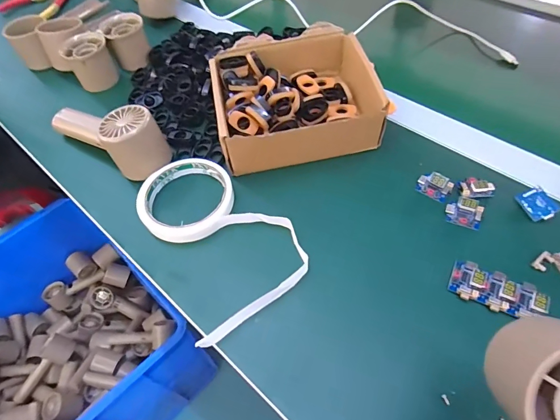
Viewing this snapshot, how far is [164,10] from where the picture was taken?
1.831 feet

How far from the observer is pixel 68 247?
3.088ft

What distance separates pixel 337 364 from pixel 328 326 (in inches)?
1.37

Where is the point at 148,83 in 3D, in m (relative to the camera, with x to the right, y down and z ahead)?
(-0.166, -0.160, 0.466)

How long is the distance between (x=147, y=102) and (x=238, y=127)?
14.0cm

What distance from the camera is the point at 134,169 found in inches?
15.51

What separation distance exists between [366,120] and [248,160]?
0.123 metres

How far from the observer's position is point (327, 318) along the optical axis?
0.359 meters

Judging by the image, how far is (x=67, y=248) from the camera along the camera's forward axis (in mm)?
942

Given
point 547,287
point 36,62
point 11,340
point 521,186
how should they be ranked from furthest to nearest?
point 11,340, point 36,62, point 521,186, point 547,287

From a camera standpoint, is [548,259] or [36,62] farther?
[36,62]

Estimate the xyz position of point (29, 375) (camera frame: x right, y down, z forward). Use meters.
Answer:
(-0.556, 0.367, 0.818)

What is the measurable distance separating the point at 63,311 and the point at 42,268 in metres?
0.130

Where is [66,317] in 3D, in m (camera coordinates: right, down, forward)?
(-0.551, 0.277, 0.950)

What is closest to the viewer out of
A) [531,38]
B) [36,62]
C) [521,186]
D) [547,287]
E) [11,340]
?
[547,287]

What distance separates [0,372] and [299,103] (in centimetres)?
89.4

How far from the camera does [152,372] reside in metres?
0.674

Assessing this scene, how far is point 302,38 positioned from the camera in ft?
1.405

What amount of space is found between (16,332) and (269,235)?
2.886 feet

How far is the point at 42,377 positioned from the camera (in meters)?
0.824

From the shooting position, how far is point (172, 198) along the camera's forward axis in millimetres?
393

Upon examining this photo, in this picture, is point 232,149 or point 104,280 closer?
point 232,149
